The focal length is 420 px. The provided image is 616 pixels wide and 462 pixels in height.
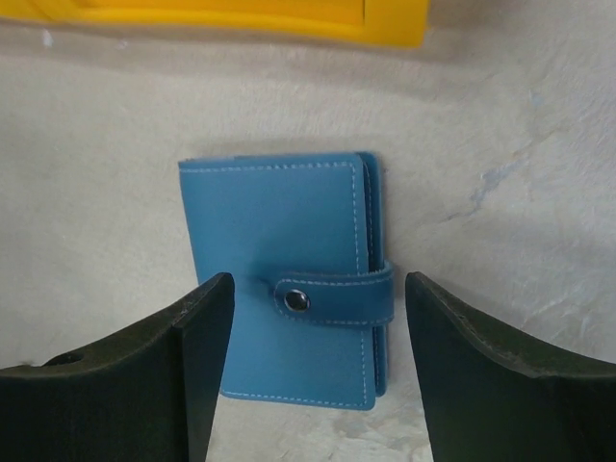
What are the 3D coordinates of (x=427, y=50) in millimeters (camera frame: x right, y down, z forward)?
(39, -59, 136)

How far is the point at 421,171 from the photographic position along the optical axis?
148mm

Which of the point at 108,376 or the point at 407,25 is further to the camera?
the point at 407,25

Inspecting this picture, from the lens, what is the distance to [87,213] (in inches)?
8.01

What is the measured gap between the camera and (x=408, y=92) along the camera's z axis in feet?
0.46

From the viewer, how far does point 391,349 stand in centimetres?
17.5

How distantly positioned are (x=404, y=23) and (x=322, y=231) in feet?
0.23

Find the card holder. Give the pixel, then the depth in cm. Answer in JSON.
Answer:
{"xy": [279, 241], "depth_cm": 15.6}

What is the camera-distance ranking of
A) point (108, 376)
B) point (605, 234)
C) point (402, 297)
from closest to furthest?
point (108, 376)
point (605, 234)
point (402, 297)

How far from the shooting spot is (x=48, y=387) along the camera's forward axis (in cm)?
5.0

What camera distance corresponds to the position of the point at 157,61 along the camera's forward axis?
167mm

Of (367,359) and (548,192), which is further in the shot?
(367,359)

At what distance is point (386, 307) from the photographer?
0.497ft

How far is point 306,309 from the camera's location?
6.11 inches

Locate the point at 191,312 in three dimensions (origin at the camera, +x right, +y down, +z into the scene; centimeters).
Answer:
(-2.9, 2.0, 10.3)

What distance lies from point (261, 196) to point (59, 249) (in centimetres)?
12.9

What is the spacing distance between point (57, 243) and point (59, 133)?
5.8 cm

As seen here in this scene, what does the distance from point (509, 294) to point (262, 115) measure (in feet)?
0.38
